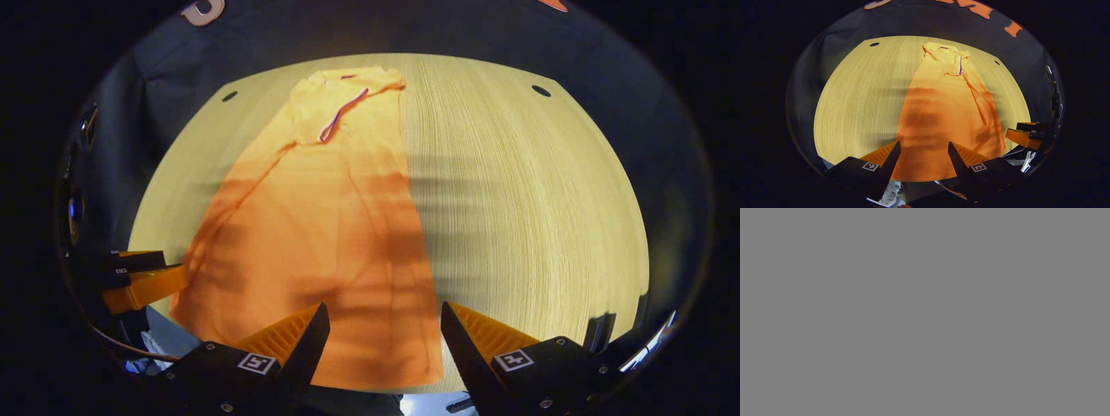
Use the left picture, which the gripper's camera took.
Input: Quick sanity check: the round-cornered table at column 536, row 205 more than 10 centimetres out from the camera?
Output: yes
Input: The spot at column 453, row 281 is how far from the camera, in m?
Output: That's 0.186 metres.
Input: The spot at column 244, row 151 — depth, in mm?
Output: The spot at column 244, row 151 sits about 288 millimetres away.
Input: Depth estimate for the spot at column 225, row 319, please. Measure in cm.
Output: That's 17.0 centimetres.
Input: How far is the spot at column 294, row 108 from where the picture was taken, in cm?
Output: Depth: 33.3 centimetres.
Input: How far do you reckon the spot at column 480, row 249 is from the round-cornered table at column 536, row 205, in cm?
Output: Estimated: 10.5 centimetres.
